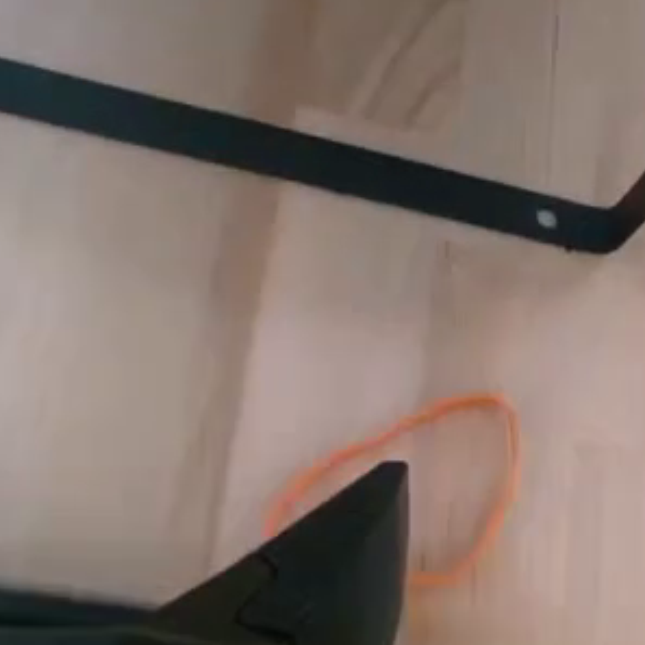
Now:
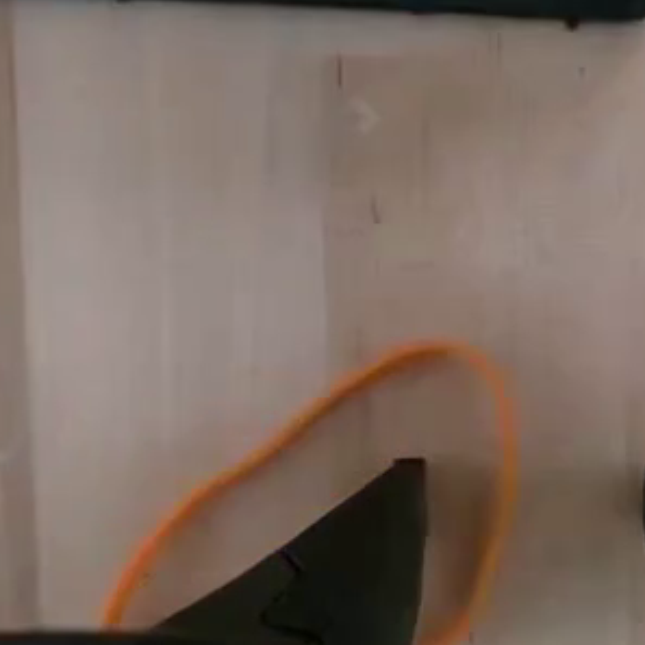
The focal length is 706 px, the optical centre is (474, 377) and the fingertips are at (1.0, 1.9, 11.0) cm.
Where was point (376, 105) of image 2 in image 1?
[464, 269]
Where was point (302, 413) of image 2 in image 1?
[400, 424]
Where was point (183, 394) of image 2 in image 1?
[332, 405]
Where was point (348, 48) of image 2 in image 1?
[452, 238]
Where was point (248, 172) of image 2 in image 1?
[391, 296]
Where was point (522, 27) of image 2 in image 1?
[542, 246]
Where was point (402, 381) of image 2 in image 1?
[458, 415]
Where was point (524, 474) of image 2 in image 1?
[521, 471]
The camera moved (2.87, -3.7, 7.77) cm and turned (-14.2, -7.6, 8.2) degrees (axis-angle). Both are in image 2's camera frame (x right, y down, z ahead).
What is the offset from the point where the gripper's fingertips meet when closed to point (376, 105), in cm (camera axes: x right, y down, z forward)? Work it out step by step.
In image 1: (464, 269)
Lens distortion: small
Corrected for the turn = (464, 269) rotated by (14.2, 7.6, -8.2) degrees = (531, 74)
Parallax in x = 531 − 376 = 155 px
Pixels from centre = 531 − 474 = 57 px
Depth = (focal length × move right − pixels from centre × move ahead) / parallax = (706 × 2.87 − 57 × 7.77) / 155 = (2026.22 − 442.89) / 155 = 1583.33 / 155 = 10.2 cm
Right of the camera = (x − centre x) × depth / focal length = (376 − 474) × 10.2 / 706 = -1.4 cm
Down from the camera = (y − centre y) × depth / focal length = (105 − 377) × 10.2 / 706 = -3.9 cm
Offset = (right, down, depth) − fingertips = (-1.4, -3.9, 10.2) − (1.0, 1.9, 11.0) = (-2.4, -5.8, -0.8) cm
If I closed now, would that point be between the fingertips? no
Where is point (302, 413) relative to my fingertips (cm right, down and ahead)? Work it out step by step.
In image 1: (400, 424)
Lens distortion: small
Corrected for the turn = (400, 424) rotated by (14.2, 7.6, -8.2) degrees = (489, 252)
Parallax in x = 489 − 302 = 187 px
Pixels from centre = 489 − 474 = 15 px
Depth = (focal length × move right − pixels from centre × move ahead) / parallax = (706 × 2.87 − 15 × 7.77) / 187 = (2026.22 − 116.55) / 187 = 1909.67 / 187 = 10.2 cm
Right of the camera = (x − centre x) × depth / focal length = (302 − 474) × 10.2 / 706 = -2.5 cm
Down from the camera = (y − centre y) × depth / focal length = (413 − 377) × 10.2 / 706 = 0.5 cm
Offset = (right, down, depth) − fingertips = (-2.5, 0.5, 10.2) − (1.0, 1.9, 11.0) = (-3.5, -1.4, -0.8) cm
If I closed now, would that point be between the fingertips? maybe
